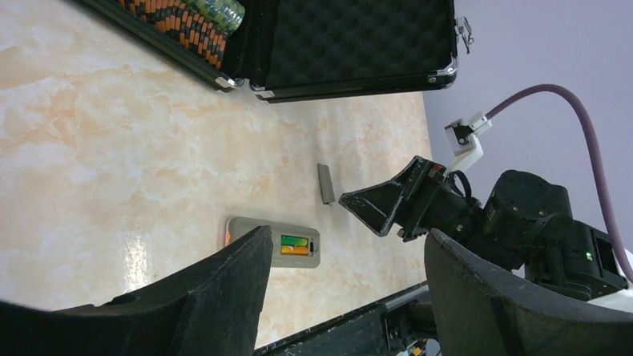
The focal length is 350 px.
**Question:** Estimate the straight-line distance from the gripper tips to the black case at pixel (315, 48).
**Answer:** 11.3 inches

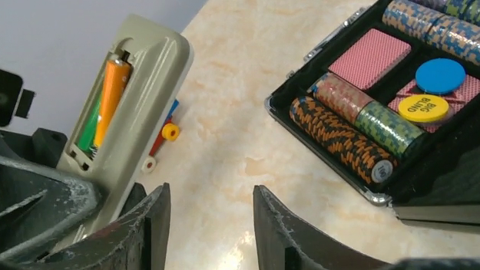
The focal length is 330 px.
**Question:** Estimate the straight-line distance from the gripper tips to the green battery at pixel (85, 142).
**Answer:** 2.7 inches

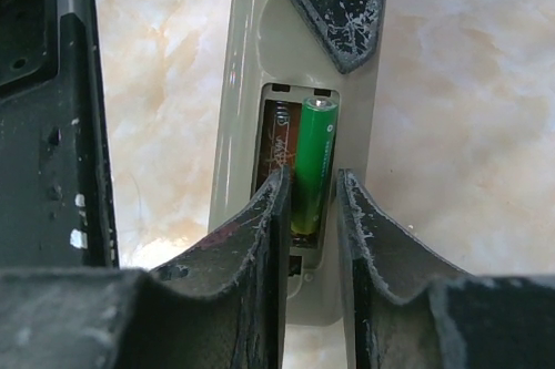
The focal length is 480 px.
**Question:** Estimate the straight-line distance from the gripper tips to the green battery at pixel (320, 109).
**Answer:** 0.9 inches

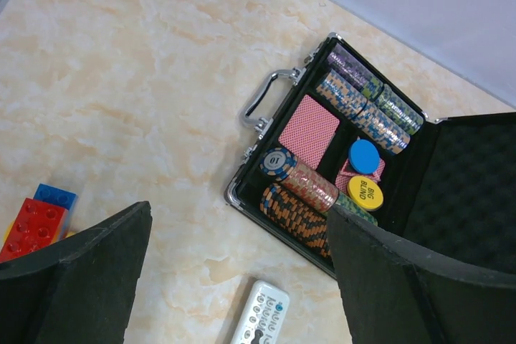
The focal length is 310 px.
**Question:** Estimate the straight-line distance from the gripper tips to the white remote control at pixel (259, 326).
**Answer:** 9.6 inches

